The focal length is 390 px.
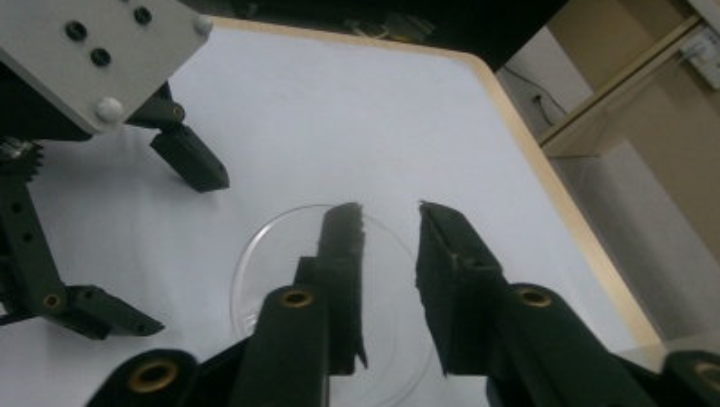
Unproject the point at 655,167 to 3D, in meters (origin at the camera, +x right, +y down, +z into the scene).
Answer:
(0.948, -0.116, 1.268)

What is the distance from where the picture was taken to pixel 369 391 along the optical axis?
0.686 ft

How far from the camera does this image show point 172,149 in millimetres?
202

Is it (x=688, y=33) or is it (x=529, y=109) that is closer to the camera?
(x=688, y=33)

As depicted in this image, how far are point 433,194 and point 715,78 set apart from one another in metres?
1.288

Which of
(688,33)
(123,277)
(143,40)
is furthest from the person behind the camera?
(688,33)

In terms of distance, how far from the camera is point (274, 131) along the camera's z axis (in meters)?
0.272

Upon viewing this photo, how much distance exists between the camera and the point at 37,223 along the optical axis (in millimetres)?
130

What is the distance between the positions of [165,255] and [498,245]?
0.780ft

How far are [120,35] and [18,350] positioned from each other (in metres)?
0.138

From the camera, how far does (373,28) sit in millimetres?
1382

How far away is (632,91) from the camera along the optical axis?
1290mm

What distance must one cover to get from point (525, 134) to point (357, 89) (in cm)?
19.9

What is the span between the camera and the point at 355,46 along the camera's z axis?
1.183 feet

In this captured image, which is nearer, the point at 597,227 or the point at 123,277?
the point at 123,277

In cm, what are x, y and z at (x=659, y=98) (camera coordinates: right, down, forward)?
(93.1, -32.7, 123.3)

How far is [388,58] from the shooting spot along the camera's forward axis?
0.373m

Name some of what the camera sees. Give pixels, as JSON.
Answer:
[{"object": "clear round glass dish", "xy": [270, 254]}]
